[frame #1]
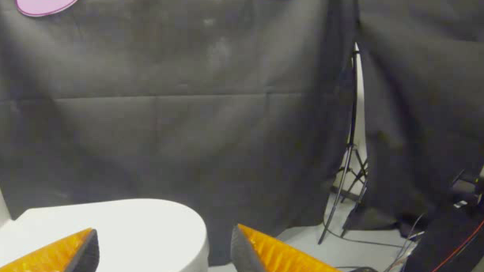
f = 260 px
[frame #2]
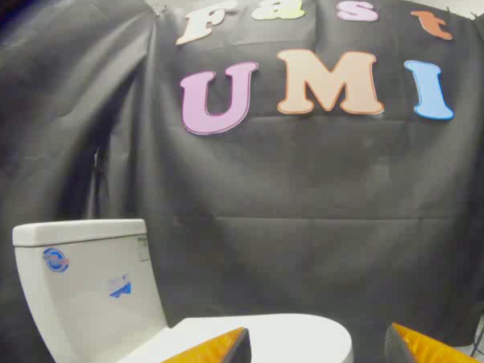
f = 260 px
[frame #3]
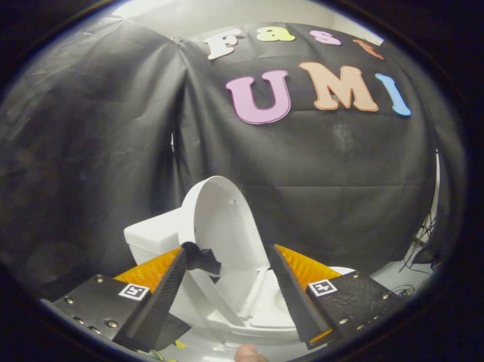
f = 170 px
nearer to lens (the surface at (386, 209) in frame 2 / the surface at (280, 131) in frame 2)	The surface at (386, 209) in frame 2.
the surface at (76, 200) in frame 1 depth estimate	65.9 cm.
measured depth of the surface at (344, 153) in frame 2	76.7 cm.
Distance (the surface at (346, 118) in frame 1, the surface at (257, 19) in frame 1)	52.2 cm.
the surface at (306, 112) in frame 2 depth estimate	82.5 cm.
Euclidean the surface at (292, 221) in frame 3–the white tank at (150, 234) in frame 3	60.8 cm.
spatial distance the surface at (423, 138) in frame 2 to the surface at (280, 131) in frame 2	47.3 cm.
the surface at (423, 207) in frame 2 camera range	65.9 cm.
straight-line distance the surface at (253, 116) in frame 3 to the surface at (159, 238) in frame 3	70.1 cm.
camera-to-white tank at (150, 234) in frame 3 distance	21.5 cm.
